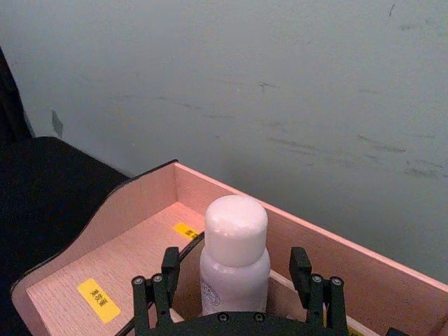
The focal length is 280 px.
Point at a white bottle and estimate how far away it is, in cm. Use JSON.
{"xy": [235, 264], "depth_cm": 15.0}
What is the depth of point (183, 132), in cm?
41.1
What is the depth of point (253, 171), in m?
0.356
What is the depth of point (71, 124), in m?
0.659
